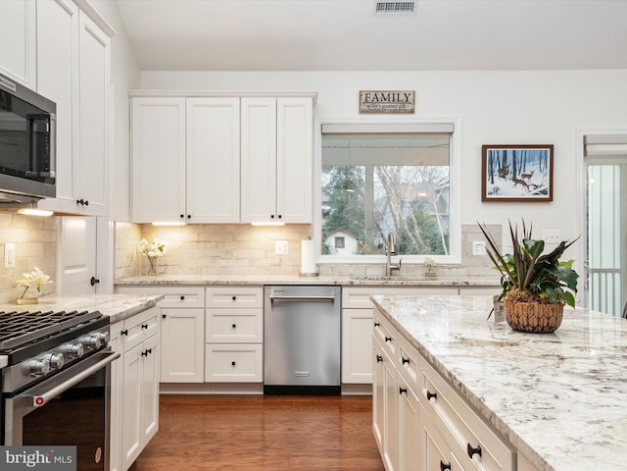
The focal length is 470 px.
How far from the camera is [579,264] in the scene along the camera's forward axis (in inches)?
170

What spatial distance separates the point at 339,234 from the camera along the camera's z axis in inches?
176

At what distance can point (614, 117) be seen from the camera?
4305 millimetres

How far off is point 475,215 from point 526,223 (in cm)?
46

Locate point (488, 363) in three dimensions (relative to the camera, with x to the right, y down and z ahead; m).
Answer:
(0.47, 0.35, 1.28)

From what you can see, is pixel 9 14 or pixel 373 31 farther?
pixel 373 31

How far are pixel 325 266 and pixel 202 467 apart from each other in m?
2.15

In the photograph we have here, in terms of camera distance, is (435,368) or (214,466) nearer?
(435,368)

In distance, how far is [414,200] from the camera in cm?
452

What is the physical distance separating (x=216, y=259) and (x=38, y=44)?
2.54 m

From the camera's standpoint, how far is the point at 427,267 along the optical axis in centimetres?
432

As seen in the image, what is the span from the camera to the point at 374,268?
4.35 m

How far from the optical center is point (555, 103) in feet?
14.2

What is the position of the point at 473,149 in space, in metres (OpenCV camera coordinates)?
(1.47, -0.79, 4.34)

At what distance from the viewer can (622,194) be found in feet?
14.6

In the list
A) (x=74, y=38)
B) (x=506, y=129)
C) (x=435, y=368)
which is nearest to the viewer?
(x=435, y=368)

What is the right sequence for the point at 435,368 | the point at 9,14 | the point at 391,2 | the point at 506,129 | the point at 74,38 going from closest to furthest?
the point at 435,368 < the point at 9,14 < the point at 74,38 < the point at 391,2 < the point at 506,129

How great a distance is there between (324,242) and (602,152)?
268 centimetres

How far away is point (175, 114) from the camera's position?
4055 mm

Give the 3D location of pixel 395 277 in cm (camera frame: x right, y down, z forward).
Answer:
(74, 38, 426)

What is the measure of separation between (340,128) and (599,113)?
2.36m

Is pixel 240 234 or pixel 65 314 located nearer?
pixel 65 314

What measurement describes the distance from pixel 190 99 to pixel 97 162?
5.31 feet
